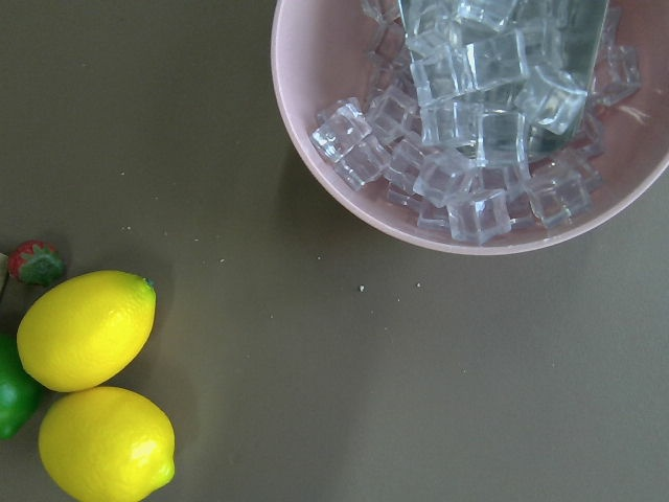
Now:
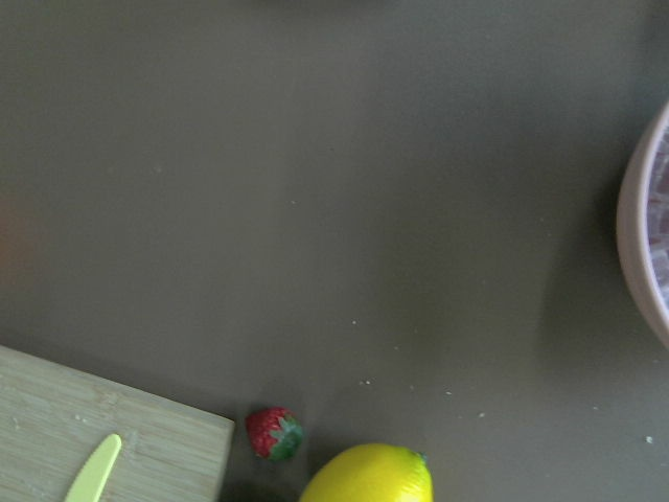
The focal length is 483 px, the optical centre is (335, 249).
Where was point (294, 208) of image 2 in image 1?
[82, 68]
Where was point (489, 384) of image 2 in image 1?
[232, 233]
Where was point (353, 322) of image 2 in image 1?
[122, 173]
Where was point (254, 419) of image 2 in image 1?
[16, 248]
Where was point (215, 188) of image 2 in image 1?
[17, 47]
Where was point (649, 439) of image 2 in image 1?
[362, 288]
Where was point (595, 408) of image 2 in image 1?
[319, 259]
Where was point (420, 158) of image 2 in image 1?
[194, 28]
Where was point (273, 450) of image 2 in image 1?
[21, 269]
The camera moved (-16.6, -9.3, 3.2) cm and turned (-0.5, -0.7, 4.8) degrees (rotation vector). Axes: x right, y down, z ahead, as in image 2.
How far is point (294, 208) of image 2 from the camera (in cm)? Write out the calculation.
Match in image 1: (82, 68)
Lens distortion: small
Without the rotation = (82, 68) rotated by (0.5, 0.7, -4.8) degrees = (74, 86)
Disparity in x = 74 - 294 = -220 px
Pixels from centre = 74 - 335 = -261 px
Depth = (focal length * move right - pixels from centre * move ahead) / disparity = (483 * (-16.6) - (-261) * 3.2) / (-220) = (-8017.8 - (-835.2)) / (-220) = -7182.6 / (-220) = 32.6 cm
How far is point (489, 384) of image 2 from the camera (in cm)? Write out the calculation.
Match in image 1: (232, 233)
Lens distortion: small
Without the rotation = (232, 233) rotated by (0.5, 0.7, -4.8) degrees = (237, 237)
Disparity in x = 237 - 489 = -252 px
Pixels from centre = 237 - 335 = -98 px
Depth = (focal length * move right - pixels from centre * move ahead) / disparity = (483 * (-16.6) - (-98) * 3.2) / (-252) = (-8017.8 - (-313.6)) / (-252) = -7704.2 / (-252) = 30.6 cm
